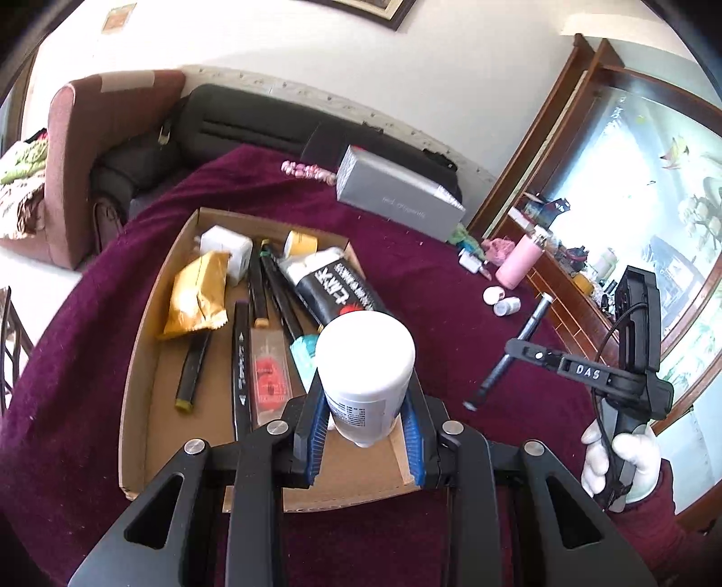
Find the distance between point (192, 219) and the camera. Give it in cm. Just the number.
24.7
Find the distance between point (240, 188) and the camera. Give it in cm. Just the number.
37.3
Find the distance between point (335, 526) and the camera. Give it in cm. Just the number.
13.9
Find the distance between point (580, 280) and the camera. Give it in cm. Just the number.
93.3
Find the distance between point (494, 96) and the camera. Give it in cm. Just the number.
133.6
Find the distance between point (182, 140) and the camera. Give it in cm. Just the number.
103.0
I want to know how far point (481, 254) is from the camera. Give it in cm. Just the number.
70.7
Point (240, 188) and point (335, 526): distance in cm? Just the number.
43.8
